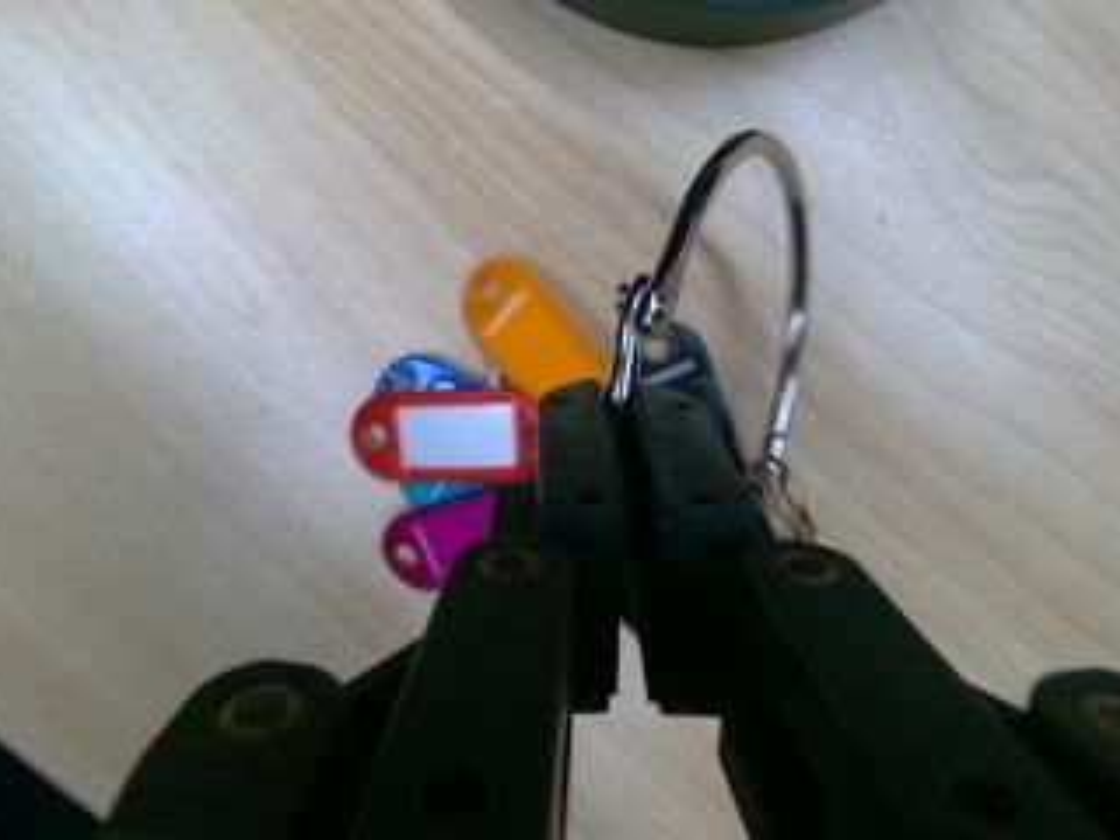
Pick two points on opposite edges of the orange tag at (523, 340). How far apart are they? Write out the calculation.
Physical size ~ 1.9 cm
Edges: (496, 363), (561, 309)
Size in pixels = sqrt((561 - 496)**2 + (363 - 309)**2) = 85 px
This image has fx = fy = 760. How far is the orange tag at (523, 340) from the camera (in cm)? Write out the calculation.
Depth = focal length * physical size / size in pixels = 760 * 1.9 / 85 = 17.0 cm
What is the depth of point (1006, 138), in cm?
17.4
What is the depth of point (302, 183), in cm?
17.2
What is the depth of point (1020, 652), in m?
0.20
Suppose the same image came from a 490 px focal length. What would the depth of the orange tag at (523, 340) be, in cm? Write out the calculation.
Depth = focal length * physical size / size in pixels = 490 * 1.9 / 85 = 11.0 cm
